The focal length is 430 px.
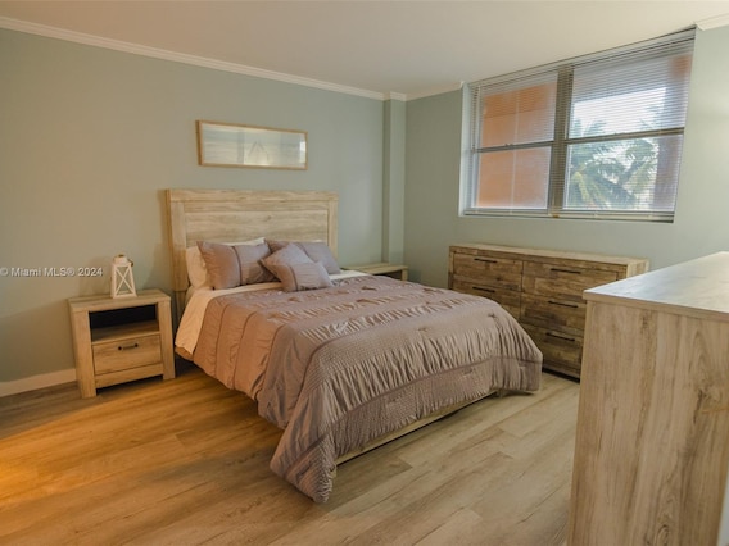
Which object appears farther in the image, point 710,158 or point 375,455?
point 710,158

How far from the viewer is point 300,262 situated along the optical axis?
3285mm

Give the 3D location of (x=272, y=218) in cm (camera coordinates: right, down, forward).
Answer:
(-82, -49, 386)

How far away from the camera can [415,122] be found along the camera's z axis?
15.1 ft

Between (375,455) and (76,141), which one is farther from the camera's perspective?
(76,141)

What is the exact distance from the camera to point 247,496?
75.8 inches

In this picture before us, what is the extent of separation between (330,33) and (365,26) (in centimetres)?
25

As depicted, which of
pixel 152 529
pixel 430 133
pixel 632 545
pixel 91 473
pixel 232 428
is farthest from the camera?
pixel 430 133

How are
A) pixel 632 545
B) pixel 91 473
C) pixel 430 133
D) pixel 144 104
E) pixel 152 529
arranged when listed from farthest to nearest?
pixel 430 133
pixel 144 104
pixel 91 473
pixel 152 529
pixel 632 545

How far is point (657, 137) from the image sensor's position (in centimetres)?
317

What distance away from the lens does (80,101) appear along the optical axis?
2.92 meters

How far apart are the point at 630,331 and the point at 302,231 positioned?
3169mm

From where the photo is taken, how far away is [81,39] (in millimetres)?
2857

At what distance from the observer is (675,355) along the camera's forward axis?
118 centimetres

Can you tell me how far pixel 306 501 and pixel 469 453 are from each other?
0.90 meters

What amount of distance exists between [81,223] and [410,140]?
3177 mm

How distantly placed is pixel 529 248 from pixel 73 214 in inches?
140

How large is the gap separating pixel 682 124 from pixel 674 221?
661 millimetres

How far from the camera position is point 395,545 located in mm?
1676

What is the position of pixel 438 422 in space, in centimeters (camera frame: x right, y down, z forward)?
(44, 90, 264)

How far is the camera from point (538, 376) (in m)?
2.95

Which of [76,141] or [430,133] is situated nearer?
[76,141]

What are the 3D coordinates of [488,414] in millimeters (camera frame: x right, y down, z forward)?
(769, 884, 2738)
